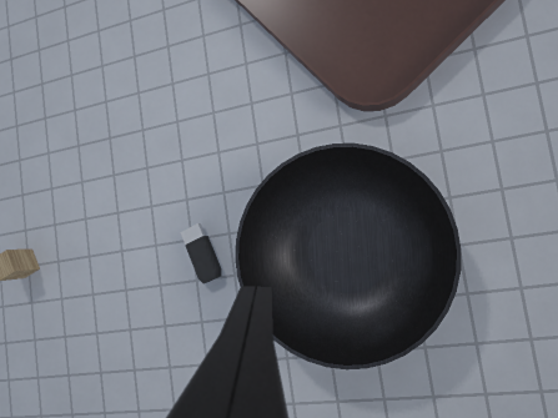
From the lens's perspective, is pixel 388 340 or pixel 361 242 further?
pixel 361 242

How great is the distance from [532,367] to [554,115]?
7.77 inches

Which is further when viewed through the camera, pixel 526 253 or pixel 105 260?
pixel 105 260

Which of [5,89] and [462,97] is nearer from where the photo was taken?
[462,97]

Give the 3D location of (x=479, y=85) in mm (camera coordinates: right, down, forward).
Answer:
(165, -102, 341)

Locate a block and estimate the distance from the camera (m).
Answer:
(15, 263), 0.428 m

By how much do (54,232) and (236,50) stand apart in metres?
0.272

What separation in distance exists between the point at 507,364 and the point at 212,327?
0.826 ft

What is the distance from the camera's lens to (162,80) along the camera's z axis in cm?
42.5

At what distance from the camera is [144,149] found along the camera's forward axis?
1.397 feet

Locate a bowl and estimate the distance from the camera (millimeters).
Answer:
(350,255), 357 millimeters

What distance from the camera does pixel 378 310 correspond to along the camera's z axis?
340 millimetres

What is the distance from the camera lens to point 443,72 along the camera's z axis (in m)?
0.350

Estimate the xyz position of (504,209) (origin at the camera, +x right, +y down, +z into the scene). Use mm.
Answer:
(180, 0, 329)

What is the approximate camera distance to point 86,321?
431 mm

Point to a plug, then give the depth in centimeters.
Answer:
(201, 253), 38.6 centimeters

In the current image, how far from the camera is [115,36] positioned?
44.5 cm

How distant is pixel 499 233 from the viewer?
329 millimetres

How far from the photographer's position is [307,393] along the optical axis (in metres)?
0.363

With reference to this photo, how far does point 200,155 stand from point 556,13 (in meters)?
0.324
